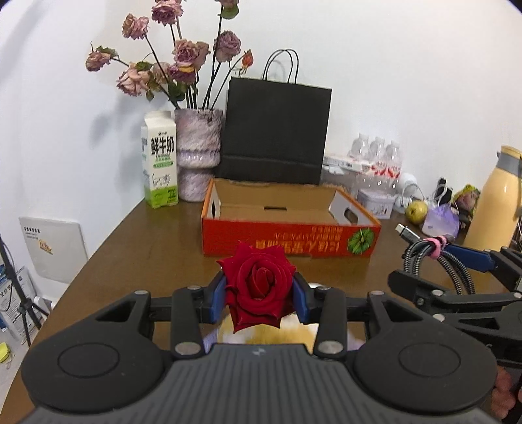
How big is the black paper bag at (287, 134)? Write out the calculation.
True size ~ 25.6 cm
Opposite edges: (222, 126), (325, 140)
Size in pixels = sqrt((325 - 222)**2 + (140 - 126)**2) = 104 px
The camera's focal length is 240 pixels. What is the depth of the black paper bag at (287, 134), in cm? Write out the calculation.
Depth = focal length * true size / size in pixels = 240 * 25.6 / 104 = 59.1 cm
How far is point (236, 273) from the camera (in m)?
0.132
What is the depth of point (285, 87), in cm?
53.0
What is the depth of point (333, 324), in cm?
7.3
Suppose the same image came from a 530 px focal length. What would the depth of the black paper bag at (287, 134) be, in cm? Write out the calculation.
Depth = focal length * true size / size in pixels = 530 * 25.6 / 104 = 130.5 cm
